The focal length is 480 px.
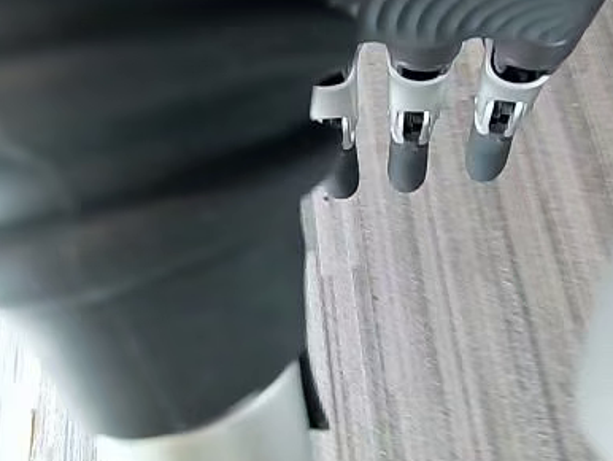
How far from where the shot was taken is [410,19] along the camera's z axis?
0.07 m

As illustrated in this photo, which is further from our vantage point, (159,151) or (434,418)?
(434,418)

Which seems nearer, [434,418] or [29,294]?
[29,294]

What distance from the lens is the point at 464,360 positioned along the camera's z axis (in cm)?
56.4

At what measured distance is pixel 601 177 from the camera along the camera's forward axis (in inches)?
20.06

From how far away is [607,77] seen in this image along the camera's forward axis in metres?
0.53

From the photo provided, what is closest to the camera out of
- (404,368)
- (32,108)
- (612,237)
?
(32,108)

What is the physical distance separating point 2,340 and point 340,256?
0.86 metres

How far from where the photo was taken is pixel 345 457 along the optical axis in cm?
63.8

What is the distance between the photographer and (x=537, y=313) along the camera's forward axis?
523 millimetres

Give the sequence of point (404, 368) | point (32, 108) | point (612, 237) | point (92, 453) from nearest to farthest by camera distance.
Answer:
point (32, 108) < point (612, 237) < point (404, 368) < point (92, 453)

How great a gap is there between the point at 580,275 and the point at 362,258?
0.28m

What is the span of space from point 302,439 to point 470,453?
556 mm

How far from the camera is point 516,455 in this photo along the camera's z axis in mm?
513

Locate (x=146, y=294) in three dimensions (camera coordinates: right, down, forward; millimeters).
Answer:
(-18, 7, 57)

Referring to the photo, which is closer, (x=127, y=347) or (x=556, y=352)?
(x=127, y=347)

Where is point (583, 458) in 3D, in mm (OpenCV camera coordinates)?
(292, 241, 475)

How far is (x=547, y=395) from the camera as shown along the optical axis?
0.50m

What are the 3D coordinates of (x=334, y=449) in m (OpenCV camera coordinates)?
(0.039, 0.293, 0.650)

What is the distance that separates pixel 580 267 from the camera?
0.51 meters
